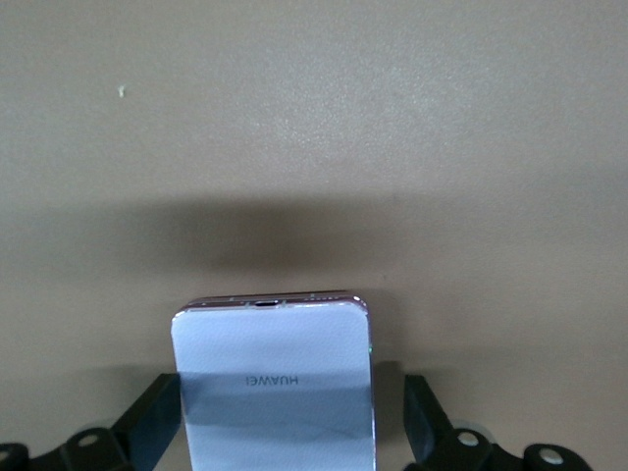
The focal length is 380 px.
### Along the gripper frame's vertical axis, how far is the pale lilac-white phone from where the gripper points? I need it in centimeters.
up by 1.7 cm

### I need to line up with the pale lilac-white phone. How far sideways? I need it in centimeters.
left by 0.6 cm

